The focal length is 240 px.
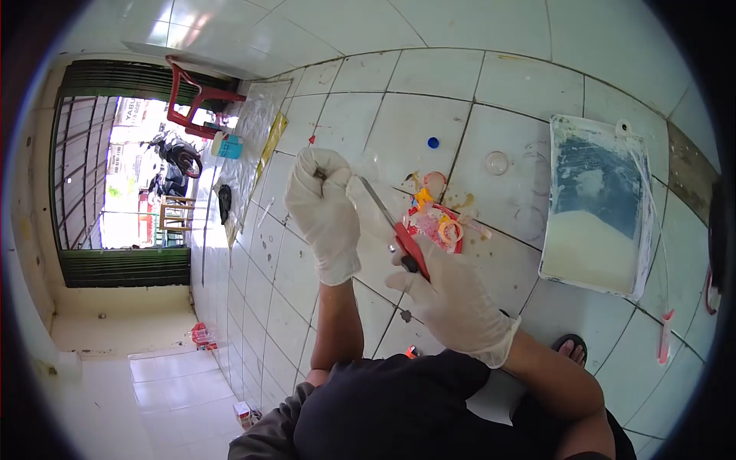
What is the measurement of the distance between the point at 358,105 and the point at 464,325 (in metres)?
0.798

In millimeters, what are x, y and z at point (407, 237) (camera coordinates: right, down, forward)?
(40, 2, 234)

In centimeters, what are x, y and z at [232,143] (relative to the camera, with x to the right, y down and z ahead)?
(-91.8, -62.0, 132.0)

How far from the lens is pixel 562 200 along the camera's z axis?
0.371m

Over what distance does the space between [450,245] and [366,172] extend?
36.0 cm

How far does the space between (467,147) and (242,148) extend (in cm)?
144.9

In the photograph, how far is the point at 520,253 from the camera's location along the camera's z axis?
453mm

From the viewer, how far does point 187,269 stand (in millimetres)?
2648

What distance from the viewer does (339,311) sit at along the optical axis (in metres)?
0.284

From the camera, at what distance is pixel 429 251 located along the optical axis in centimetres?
22.0

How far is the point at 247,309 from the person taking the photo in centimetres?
129.8

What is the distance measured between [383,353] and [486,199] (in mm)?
546

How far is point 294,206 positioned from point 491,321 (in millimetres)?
211

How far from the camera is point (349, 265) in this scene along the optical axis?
250 millimetres

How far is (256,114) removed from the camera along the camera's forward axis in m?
1.307

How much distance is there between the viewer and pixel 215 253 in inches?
68.30

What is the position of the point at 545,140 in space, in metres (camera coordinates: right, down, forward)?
(0.424, -0.225, 0.409)

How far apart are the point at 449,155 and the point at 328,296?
47.5 centimetres
